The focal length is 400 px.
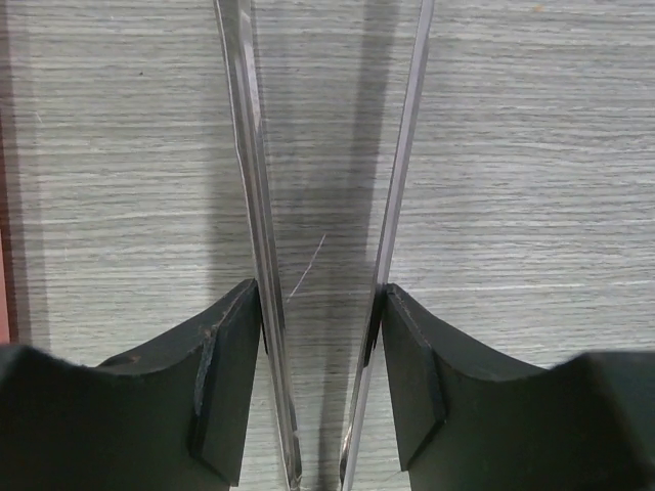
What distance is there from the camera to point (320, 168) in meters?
0.152

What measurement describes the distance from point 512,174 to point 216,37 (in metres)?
0.124

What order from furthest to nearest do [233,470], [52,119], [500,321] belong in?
[500,321] → [52,119] → [233,470]

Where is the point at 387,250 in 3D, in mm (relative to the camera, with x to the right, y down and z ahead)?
(23, 2, 159)

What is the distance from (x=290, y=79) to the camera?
0.147m

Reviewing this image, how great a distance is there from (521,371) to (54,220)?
0.158 meters

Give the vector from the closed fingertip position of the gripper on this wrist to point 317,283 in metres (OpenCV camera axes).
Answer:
(-0.002, -0.003, 0.009)

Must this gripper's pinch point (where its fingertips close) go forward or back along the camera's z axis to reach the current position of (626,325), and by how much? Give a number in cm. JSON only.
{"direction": "forward", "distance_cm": 2.4}

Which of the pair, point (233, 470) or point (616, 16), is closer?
point (233, 470)

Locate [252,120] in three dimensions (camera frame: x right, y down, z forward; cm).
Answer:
(-2.8, -4.6, 14.7)

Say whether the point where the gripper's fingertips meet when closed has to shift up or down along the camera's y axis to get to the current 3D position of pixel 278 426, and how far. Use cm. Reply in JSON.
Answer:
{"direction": "down", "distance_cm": 5.7}

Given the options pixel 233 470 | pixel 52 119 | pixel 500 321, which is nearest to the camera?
pixel 233 470

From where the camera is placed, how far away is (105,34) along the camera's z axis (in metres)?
0.139

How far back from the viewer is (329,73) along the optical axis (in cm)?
14.8

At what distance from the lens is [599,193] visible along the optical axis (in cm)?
16.4

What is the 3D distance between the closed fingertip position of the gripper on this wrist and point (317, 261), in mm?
14

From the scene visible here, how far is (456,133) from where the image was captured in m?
0.155

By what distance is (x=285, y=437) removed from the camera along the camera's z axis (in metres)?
0.165

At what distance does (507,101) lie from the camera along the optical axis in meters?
0.155

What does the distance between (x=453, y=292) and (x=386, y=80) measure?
0.087m

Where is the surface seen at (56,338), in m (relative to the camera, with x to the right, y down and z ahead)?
(-0.104, 0.036, 0.152)

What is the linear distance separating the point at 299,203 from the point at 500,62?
0.311 feet

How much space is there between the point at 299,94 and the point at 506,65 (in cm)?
8.1

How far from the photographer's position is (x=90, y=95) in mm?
141

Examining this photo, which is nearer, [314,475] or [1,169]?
[1,169]

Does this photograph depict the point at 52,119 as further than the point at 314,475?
No

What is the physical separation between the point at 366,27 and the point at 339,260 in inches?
3.45
